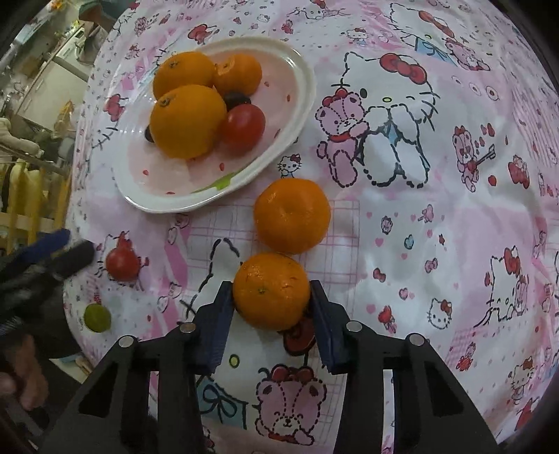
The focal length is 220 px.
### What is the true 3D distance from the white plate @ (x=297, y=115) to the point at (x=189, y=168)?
9.6 centimeters.

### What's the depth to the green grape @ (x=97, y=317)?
14.4 centimeters.

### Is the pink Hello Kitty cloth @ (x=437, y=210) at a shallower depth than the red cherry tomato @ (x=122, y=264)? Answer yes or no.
Yes.

